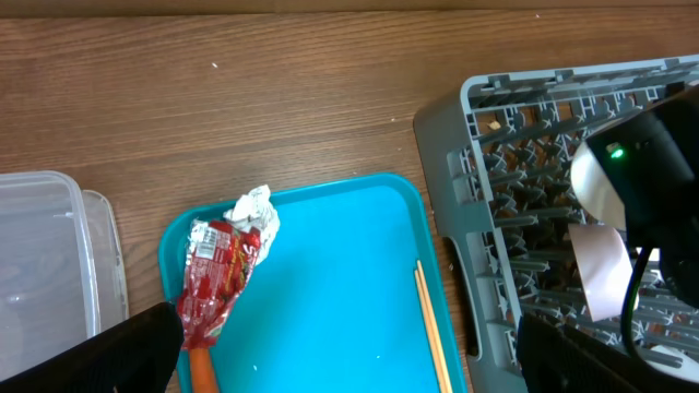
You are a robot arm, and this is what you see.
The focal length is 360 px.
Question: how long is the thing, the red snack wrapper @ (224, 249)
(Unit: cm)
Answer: 12.3 centimetres end to end.

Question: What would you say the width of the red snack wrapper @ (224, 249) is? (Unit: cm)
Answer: About 5.7 centimetres, judging by the image.

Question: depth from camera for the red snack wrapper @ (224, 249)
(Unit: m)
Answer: The camera is 0.358 metres from the red snack wrapper @ (224, 249).

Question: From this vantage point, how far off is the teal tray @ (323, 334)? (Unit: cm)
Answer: 40.5 centimetres.

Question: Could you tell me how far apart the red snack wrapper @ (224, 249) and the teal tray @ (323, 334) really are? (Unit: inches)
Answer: ~5.9 inches

